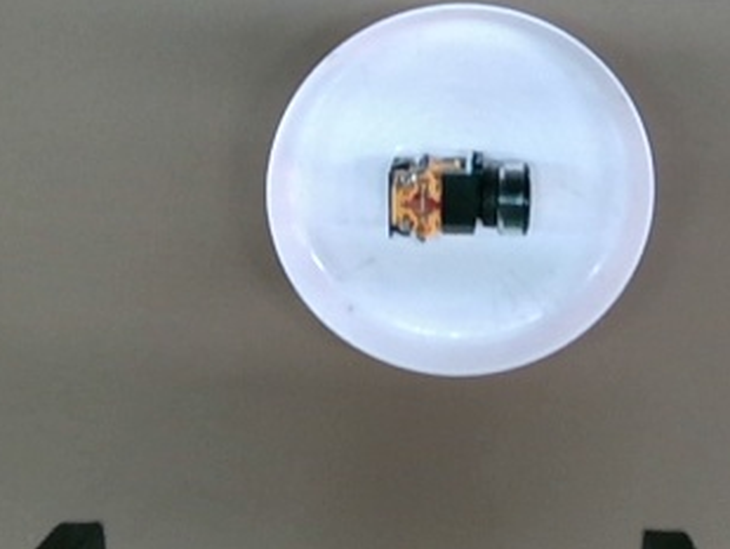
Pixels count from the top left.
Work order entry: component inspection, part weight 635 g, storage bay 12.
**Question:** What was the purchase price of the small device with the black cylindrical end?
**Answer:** The photo cannot tell this.

**Question:** In this picture, how far from the camera is the point near <455, 199> in millimetres?
**Answer:** 419 millimetres

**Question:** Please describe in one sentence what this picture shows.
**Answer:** A small black and orange device with a cylindrical end lies on a round white plate on a plain brownish surface, with two dark gripper tips visible at the bottom edge.

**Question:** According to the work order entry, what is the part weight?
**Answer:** 635 g

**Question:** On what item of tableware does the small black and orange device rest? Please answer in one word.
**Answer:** Plate

**Question:** So how far away from us is the point at <180, 293> in this picture in millimetres?
**Answer:** 481 millimetres

